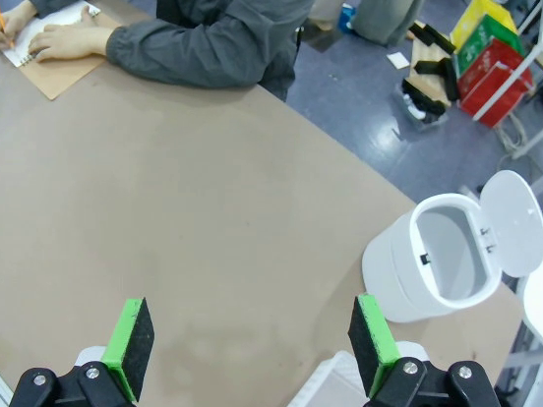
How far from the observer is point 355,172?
54.1cm

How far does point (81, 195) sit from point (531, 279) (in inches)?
30.44

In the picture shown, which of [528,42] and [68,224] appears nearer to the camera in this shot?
[68,224]

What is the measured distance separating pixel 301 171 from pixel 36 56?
1.723 feet

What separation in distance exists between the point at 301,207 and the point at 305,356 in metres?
0.203

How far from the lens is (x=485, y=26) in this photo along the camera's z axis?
1701mm

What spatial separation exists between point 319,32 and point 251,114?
5.557 ft

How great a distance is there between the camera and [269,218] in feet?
1.596

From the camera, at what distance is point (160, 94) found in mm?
539

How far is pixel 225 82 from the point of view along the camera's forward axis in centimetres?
53.2

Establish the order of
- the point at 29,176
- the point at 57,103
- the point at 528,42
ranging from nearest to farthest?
the point at 29,176 < the point at 57,103 < the point at 528,42

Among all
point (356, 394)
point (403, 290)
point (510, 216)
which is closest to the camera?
point (510, 216)

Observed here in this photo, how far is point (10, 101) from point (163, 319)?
1.537ft

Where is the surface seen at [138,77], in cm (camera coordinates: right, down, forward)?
(-22.3, -21.4, 54.7)

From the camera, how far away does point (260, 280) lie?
450 mm

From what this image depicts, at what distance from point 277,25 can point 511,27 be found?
2.226 meters

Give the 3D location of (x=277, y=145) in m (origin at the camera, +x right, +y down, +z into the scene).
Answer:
(0.010, -0.088, 0.536)

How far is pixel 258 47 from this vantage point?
506 mm

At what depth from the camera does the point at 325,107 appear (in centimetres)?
173.0

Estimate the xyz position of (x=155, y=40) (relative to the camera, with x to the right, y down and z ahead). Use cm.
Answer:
(-17.9, -25.6, 49.9)

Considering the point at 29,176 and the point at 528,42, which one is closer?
the point at 29,176

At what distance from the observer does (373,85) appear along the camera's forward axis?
1859 mm

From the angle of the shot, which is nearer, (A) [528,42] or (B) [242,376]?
(B) [242,376]
